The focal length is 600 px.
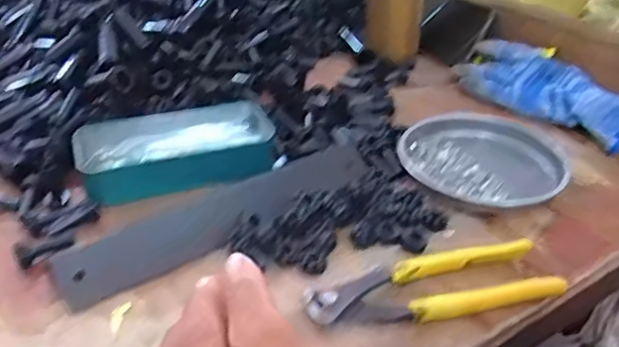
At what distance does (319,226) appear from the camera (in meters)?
0.426

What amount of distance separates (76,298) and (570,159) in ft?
1.402

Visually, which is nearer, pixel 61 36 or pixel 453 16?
pixel 61 36

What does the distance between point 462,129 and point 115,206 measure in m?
0.315

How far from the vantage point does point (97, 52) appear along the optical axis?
0.560 m

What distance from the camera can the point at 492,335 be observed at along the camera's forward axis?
1.208 feet

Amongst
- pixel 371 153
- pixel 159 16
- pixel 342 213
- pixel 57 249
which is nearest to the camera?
pixel 57 249

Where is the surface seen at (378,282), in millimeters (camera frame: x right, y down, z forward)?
(44, 70, 389)

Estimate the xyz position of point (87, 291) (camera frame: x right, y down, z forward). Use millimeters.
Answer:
(-144, 77, 378)

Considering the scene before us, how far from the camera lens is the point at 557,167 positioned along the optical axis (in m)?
0.506

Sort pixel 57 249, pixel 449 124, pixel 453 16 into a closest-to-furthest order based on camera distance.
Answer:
pixel 57 249, pixel 449 124, pixel 453 16

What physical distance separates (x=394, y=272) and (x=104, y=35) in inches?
14.45

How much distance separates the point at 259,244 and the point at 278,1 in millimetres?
379

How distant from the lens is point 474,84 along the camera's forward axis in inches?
24.06

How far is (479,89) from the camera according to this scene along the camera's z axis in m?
0.611

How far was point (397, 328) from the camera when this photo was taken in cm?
36.8

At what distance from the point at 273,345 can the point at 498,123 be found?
0.414 m

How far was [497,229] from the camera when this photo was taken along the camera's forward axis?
460 mm

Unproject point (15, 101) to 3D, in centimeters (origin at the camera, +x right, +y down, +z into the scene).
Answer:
(-26.3, -6.4, 51.7)

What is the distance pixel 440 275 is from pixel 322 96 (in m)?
0.247

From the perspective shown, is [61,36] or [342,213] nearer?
[342,213]

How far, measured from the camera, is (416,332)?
1.203 ft

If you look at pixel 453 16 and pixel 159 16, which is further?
pixel 453 16
